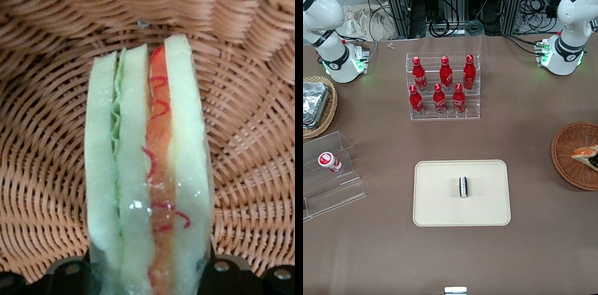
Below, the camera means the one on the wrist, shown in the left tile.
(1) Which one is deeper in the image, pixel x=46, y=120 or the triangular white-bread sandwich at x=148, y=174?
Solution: Pixel x=46, y=120 is the more distant one.
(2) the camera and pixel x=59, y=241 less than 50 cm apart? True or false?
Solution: True
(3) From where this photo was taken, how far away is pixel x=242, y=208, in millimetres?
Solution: Maybe 207 mm.
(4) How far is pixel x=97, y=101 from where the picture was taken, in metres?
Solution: It's 0.156 m away.
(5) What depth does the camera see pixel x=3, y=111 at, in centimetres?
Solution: 21.7 cm, roughly.
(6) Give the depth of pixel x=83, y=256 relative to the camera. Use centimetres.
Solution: Estimated at 13.9 cm.
